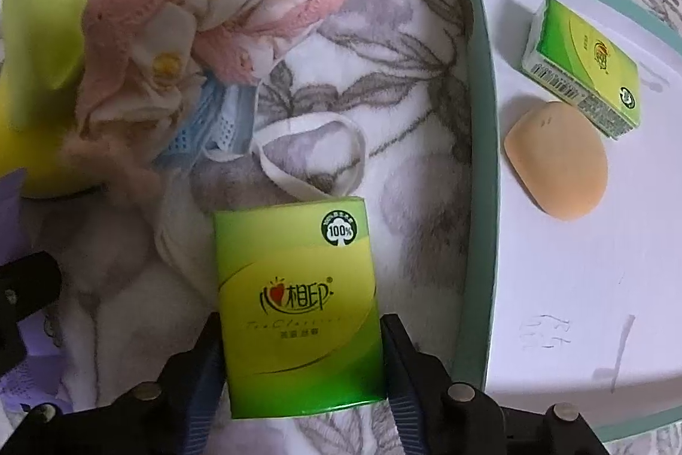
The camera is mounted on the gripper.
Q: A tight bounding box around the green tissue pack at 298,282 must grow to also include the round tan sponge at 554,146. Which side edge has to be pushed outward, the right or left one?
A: Right.
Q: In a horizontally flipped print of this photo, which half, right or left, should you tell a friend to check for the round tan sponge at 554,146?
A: Left.
